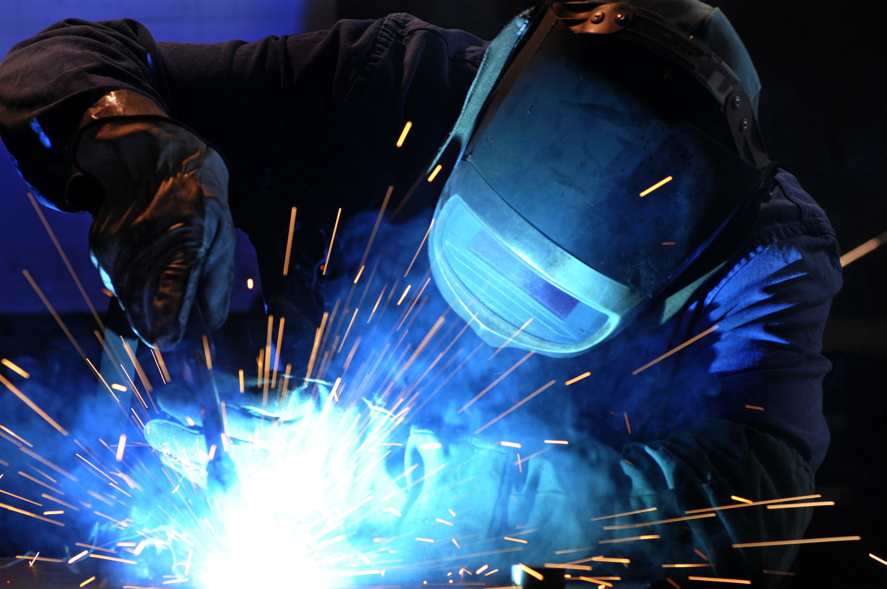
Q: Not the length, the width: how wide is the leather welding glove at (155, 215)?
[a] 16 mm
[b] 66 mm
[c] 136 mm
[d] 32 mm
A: [c] 136 mm
